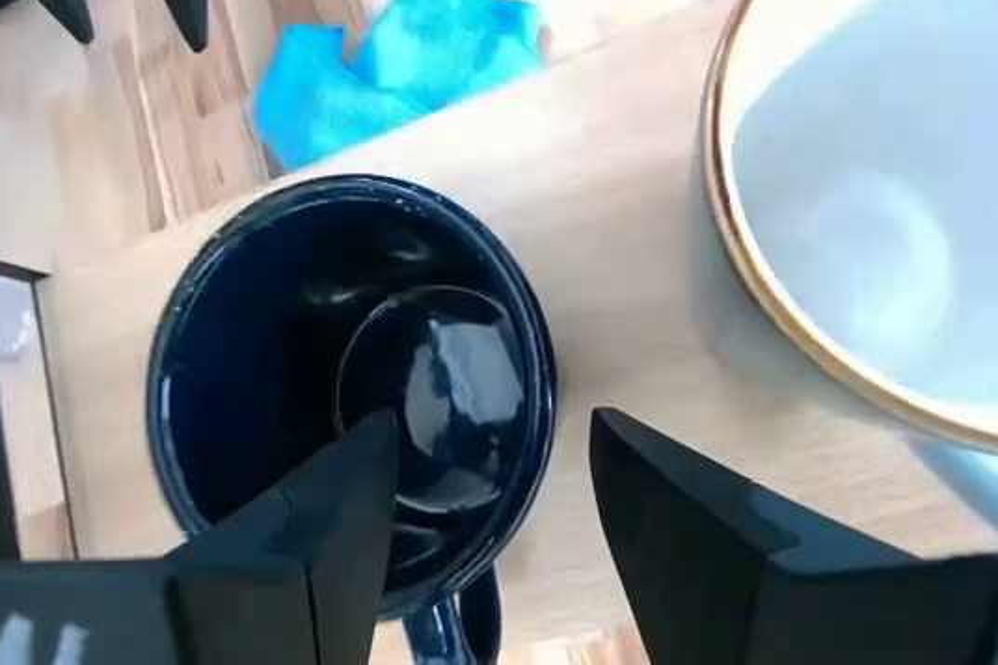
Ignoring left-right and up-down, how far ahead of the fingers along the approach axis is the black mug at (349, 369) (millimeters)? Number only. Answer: 86
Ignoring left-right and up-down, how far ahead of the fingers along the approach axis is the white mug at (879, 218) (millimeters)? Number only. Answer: 98
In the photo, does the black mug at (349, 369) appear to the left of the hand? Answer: Yes.
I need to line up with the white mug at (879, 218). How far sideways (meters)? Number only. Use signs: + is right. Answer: +0.131
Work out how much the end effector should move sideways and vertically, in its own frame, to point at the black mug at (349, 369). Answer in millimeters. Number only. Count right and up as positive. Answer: [-41, -26]
